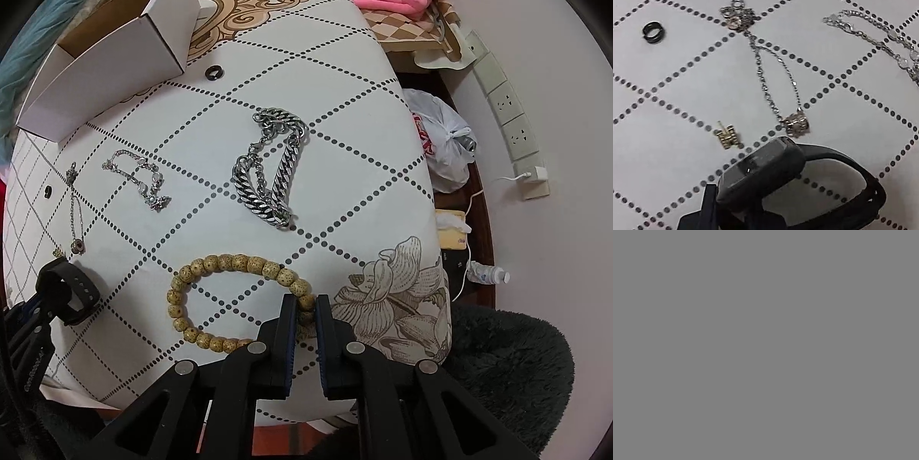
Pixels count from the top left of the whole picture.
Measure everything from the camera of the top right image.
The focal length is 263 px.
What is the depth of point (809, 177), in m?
0.129
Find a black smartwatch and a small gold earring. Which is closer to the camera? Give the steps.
Black smartwatch: pixel (762, 171), depth ≈ 9.6 cm
Small gold earring: pixel (729, 135), depth ≈ 13.4 cm
Depths: 9.6 < 13.4
Closer to the camera: black smartwatch
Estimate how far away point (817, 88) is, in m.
0.136
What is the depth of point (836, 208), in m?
0.123
